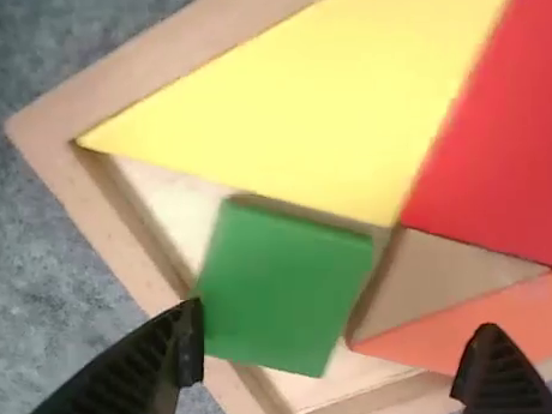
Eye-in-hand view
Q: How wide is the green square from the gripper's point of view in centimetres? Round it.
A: Close to 4 centimeters.
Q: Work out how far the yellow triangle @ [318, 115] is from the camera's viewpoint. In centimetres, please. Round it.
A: I'd say 11 centimeters.
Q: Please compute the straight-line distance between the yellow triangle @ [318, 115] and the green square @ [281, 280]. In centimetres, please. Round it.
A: About 4 centimeters, straight-line.
